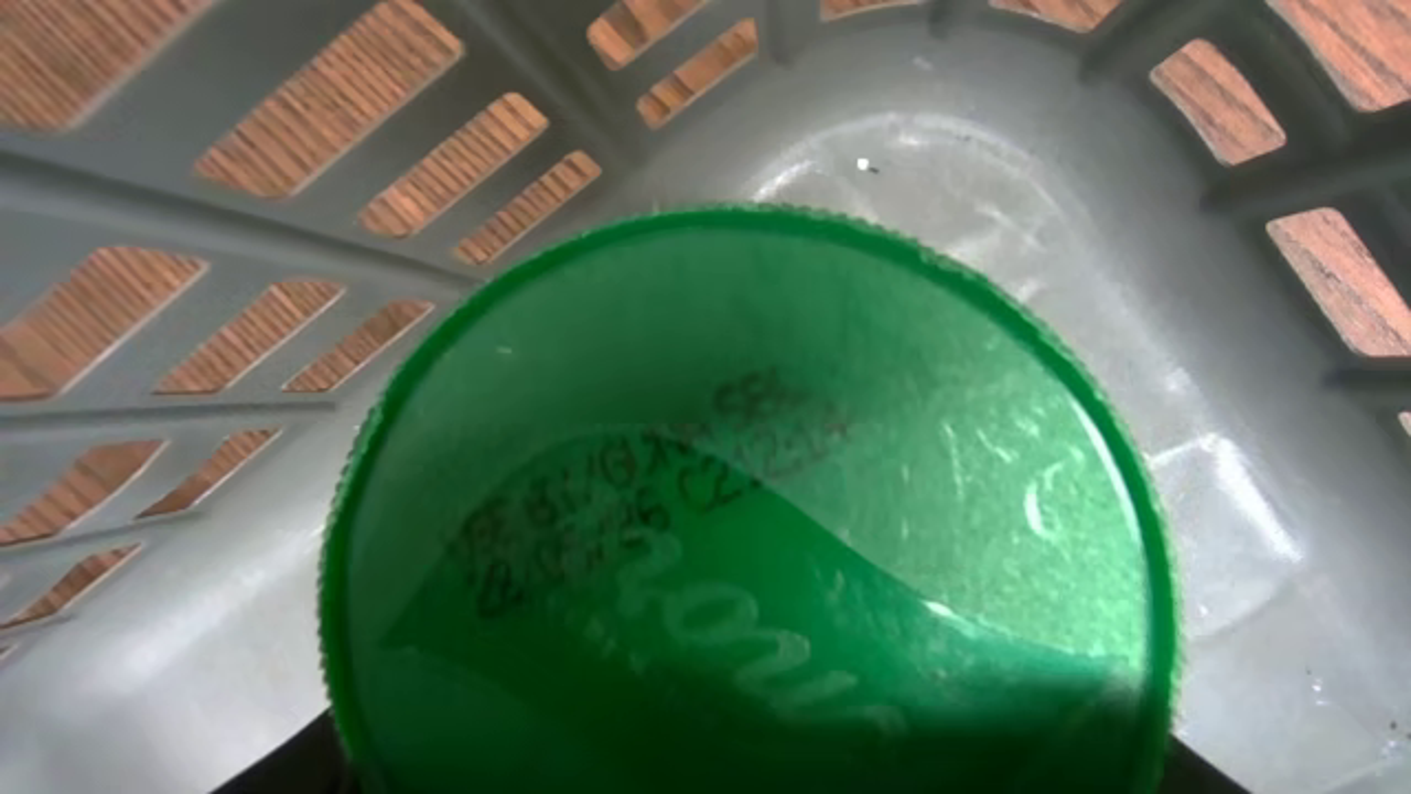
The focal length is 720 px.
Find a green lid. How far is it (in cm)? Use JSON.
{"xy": [746, 550], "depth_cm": 5.7}
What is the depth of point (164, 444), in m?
0.103
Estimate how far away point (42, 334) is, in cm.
18.2
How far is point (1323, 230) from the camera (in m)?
0.100
